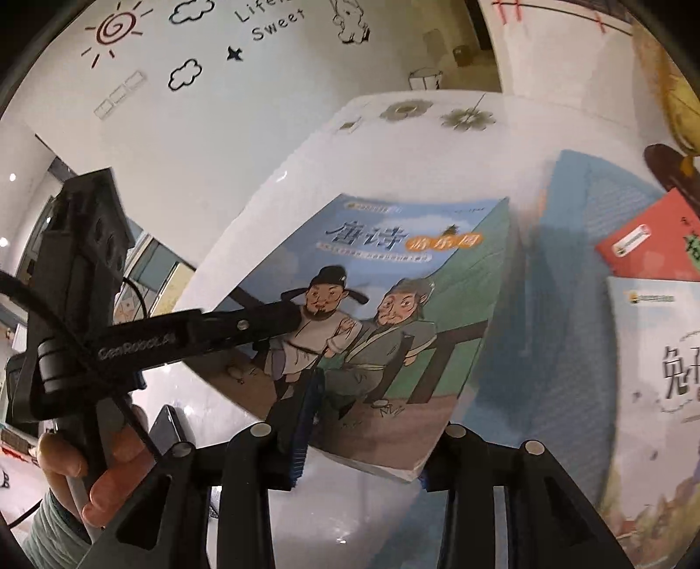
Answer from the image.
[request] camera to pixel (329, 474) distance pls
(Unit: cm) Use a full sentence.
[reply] The distance from the camera to pixel (329, 474) is 15.5 centimeters.
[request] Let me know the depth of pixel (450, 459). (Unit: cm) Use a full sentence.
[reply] In this image, the depth of pixel (450, 459) is roughly 7.2 centimeters.
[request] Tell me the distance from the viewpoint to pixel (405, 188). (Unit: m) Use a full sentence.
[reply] The estimated depth of pixel (405, 188) from the camera is 0.241 meters.
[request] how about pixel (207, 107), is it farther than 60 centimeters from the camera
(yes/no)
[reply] yes
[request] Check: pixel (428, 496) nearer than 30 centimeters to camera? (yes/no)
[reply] yes
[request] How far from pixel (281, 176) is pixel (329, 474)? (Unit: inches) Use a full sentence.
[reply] The segment joining pixel (329, 474) and pixel (281, 176) has a length of 15.0 inches.
